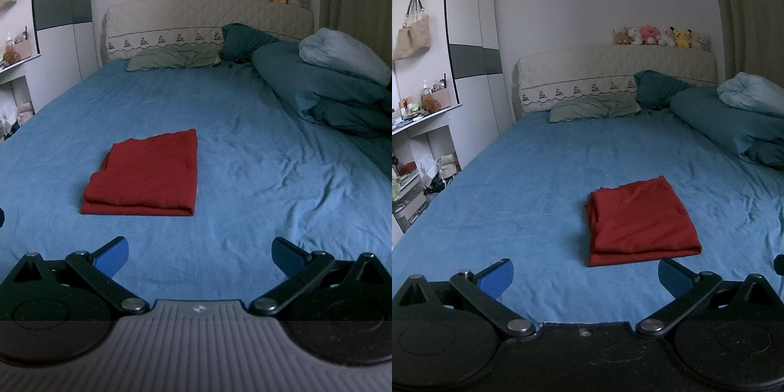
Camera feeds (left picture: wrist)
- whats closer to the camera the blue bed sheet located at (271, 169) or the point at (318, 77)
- The blue bed sheet located at (271, 169).
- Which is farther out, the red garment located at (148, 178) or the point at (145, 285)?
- The red garment located at (148, 178).
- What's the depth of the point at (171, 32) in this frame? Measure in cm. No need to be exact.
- 151 centimetres.
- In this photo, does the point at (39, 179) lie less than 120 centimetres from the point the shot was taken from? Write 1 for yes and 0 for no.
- 1
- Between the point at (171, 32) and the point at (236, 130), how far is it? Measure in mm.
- 1444 millimetres.
